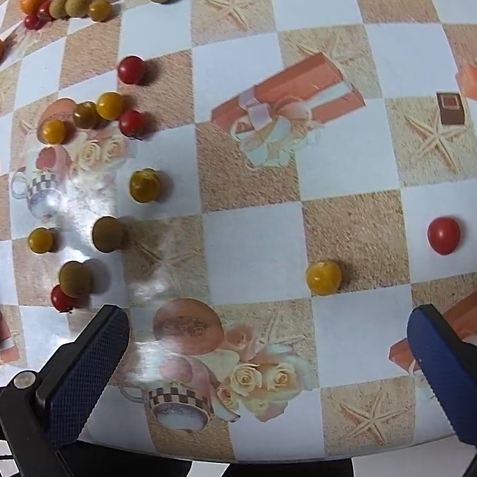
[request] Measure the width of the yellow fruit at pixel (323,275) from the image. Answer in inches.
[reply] roughly 0.8 inches
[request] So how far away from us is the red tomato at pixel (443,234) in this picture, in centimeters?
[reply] roughly 18.3 centimeters
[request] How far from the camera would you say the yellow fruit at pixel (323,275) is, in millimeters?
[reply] roughly 192 millimeters
